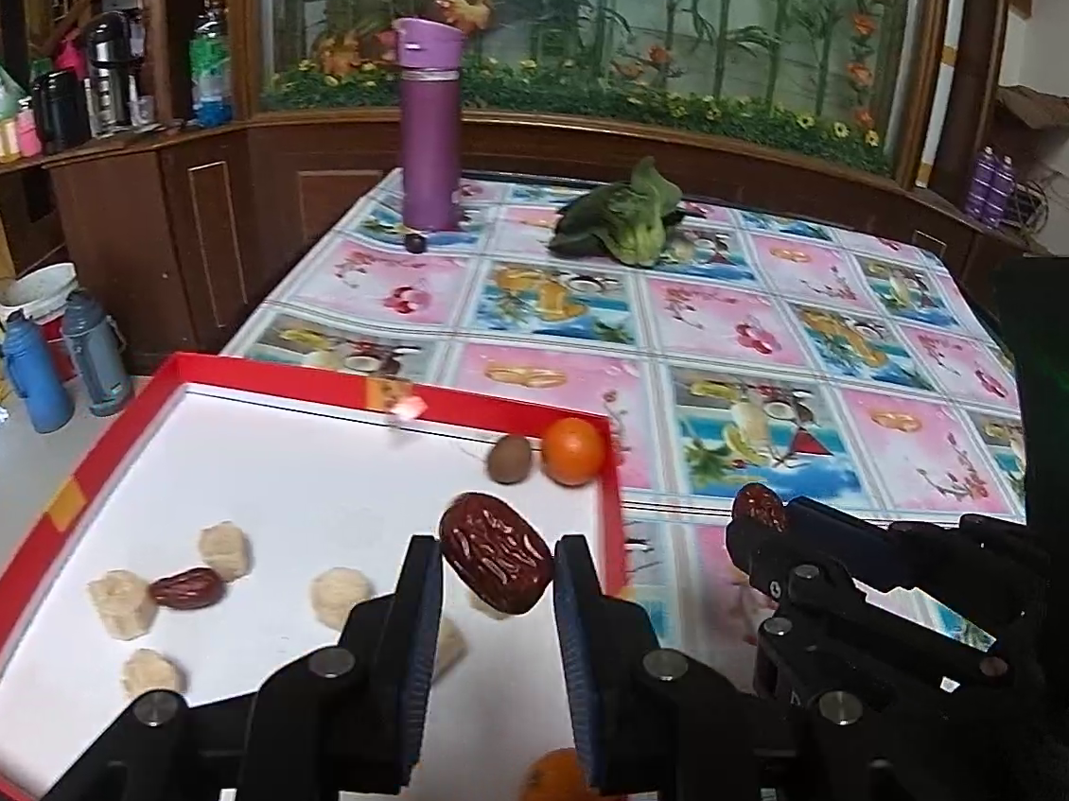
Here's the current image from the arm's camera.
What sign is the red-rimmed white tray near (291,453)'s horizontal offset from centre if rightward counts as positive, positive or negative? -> negative
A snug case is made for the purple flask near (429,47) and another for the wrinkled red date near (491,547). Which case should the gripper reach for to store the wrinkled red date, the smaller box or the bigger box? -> the smaller box
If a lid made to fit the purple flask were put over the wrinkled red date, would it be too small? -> no
